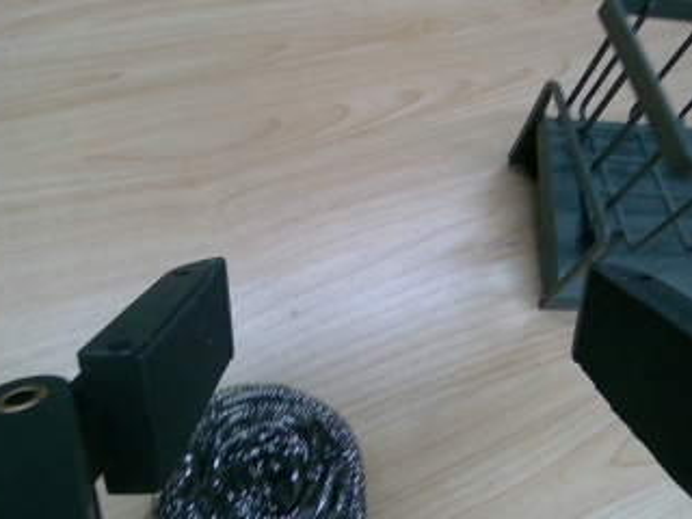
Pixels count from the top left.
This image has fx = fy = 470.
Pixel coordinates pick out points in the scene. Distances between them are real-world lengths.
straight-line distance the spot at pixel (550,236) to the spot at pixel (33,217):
10 inches.
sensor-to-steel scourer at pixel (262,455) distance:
6 inches.
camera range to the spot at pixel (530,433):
8 inches.
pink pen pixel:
No pink pen in view.
